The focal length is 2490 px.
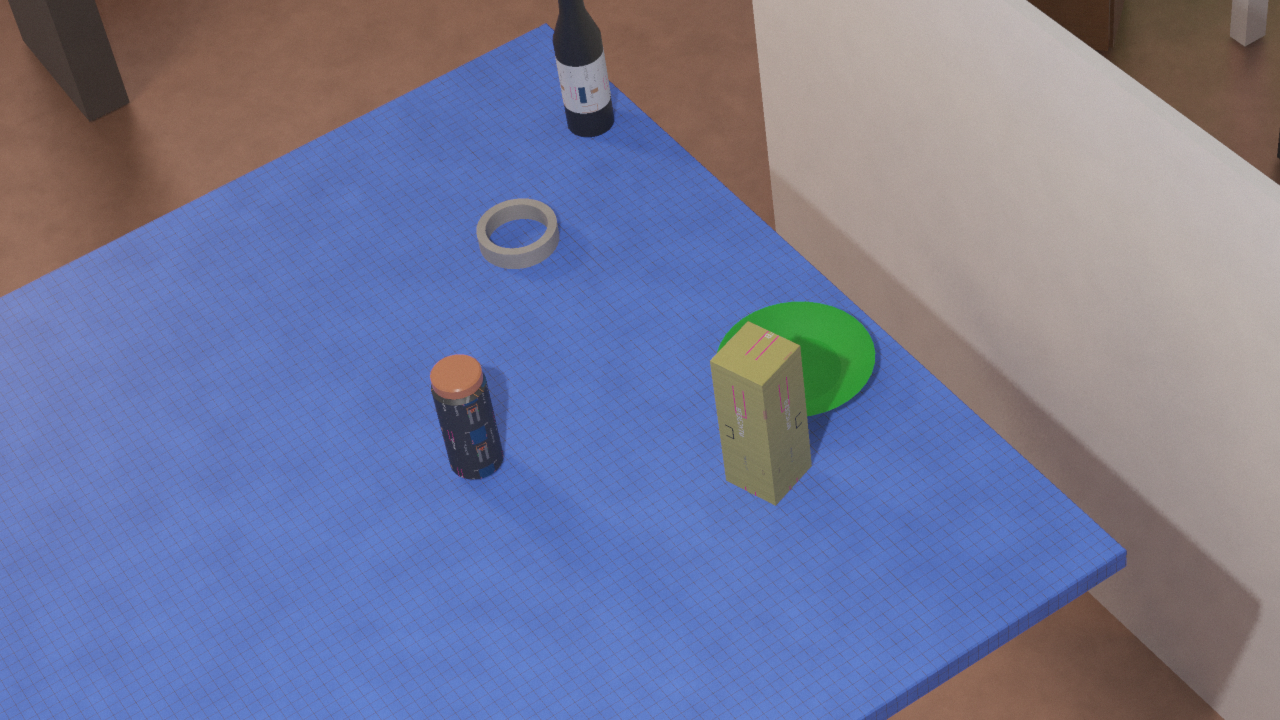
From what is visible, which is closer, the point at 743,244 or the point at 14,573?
the point at 14,573

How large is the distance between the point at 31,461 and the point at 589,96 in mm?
804

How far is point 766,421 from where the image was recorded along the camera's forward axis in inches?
101.26

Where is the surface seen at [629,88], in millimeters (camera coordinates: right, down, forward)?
(-18, -475, 4351)

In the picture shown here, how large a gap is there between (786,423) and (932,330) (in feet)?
3.100

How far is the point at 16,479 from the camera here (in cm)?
282.4

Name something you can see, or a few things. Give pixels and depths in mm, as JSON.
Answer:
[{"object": "box", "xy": [761, 412], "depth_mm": 2566}]

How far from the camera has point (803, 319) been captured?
2839 mm

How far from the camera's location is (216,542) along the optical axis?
8.940 ft

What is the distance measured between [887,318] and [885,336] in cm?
80.6

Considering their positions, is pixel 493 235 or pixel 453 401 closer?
pixel 453 401

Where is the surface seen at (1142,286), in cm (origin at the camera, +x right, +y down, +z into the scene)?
(59.7, -8.7, 295.7)

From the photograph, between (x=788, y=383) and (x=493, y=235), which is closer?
(x=788, y=383)

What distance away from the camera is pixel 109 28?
15.222ft

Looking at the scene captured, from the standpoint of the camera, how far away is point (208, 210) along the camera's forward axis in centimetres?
310.4

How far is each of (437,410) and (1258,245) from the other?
2.979ft

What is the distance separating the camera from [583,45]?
3.016 meters

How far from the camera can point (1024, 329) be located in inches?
128.76
